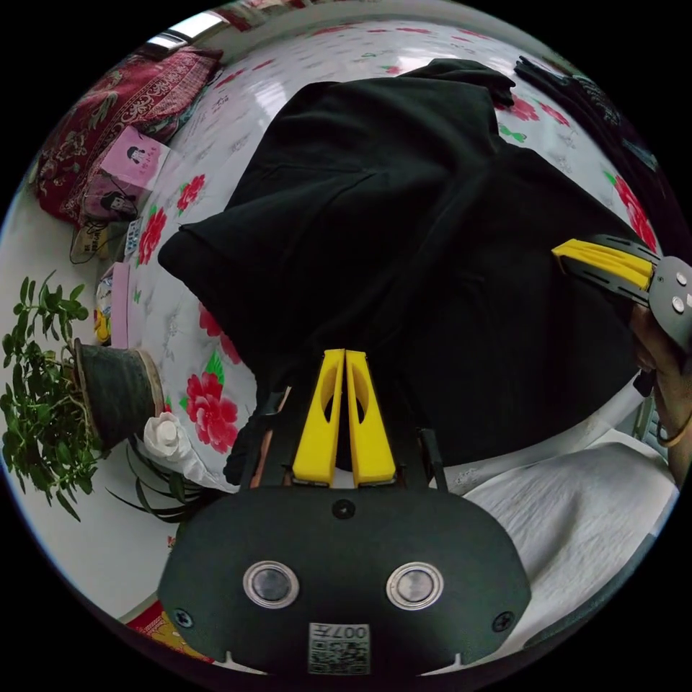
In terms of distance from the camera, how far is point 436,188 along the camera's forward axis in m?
0.116

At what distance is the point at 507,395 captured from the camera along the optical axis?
133 millimetres

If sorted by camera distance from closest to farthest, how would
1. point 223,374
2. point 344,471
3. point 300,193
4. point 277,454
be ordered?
point 277,454 < point 300,193 < point 344,471 < point 223,374

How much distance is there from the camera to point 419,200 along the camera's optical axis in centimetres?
11.9

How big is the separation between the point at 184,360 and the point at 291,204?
0.890 ft

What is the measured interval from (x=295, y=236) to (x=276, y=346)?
0.092 metres

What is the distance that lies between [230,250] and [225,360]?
14.9 centimetres

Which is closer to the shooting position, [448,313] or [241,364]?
[448,313]

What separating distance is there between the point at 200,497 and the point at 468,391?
922 millimetres

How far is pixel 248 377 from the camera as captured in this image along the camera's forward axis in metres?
0.213

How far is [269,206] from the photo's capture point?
109mm

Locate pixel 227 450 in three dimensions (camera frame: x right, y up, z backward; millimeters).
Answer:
(-170, -137, -234)

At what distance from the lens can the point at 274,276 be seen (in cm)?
12.7

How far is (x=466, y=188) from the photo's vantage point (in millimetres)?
106

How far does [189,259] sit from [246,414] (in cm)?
17.9

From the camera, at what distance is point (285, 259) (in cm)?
12.1

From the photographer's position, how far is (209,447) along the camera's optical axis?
0.803ft

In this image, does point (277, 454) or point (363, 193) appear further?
point (363, 193)

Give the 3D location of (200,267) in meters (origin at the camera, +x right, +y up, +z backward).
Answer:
(-0.113, 0.065, -0.122)

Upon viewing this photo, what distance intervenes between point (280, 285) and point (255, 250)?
0.098 ft

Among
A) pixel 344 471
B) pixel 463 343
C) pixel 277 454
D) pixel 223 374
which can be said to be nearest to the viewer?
pixel 277 454

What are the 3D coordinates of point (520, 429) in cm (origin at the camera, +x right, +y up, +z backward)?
(14.9, -6.7, -13.0)

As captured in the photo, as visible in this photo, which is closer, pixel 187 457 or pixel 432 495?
pixel 432 495
